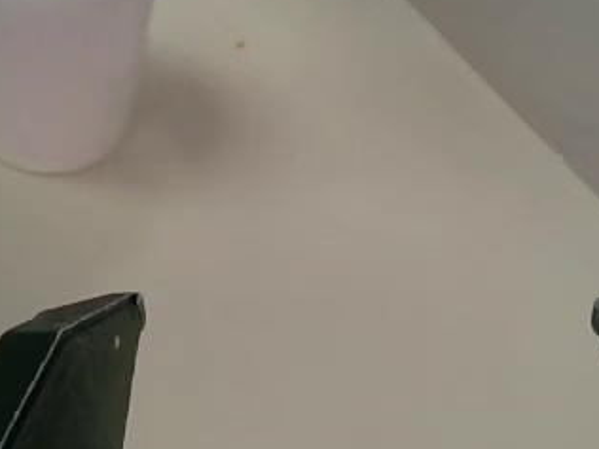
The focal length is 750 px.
Q1. How much farther from the camera is the surface at column 438, row 78 than the surface at column 173, row 184 (meters)? Roughly is fine.
A1. 0.11 m.

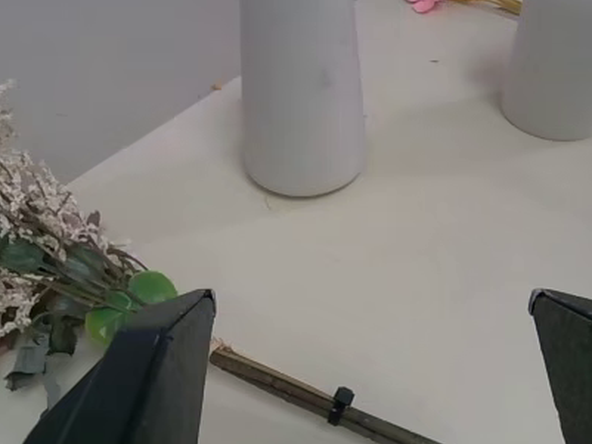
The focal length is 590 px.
Q2. How much farther from the camera is the surface at column 136, row 139 than the surface at column 290, row 30 (meters)? Roughly is fine.
A2. 0.13 m.

